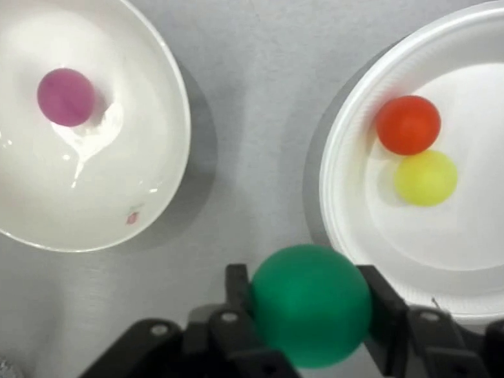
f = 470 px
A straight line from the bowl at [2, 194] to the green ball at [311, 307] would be 273 millimetres long.
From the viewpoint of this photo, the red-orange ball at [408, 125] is 304 millimetres away.
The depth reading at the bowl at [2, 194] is 340 millimetres.
